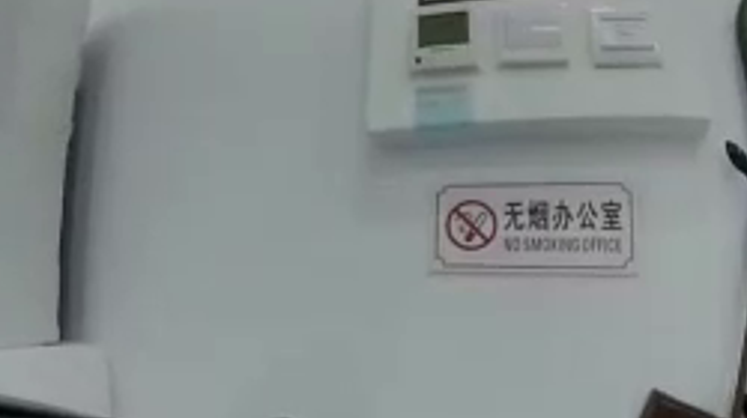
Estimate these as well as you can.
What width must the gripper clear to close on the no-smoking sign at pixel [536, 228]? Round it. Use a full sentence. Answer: Width-wise, the no-smoking sign at pixel [536, 228] comes in at 0.11 m.
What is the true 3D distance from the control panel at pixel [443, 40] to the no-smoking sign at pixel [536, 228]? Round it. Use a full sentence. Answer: The distance separating the control panel at pixel [443, 40] and the no-smoking sign at pixel [536, 228] is roughly 0.26 m.
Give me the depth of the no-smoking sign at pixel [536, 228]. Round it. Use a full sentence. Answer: From where the picture was taken, the no-smoking sign at pixel [536, 228] is about 0.52 m away.
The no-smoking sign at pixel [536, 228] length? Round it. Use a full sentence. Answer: The longest visible dimension of the no-smoking sign at pixel [536, 228] is 0.24 m.
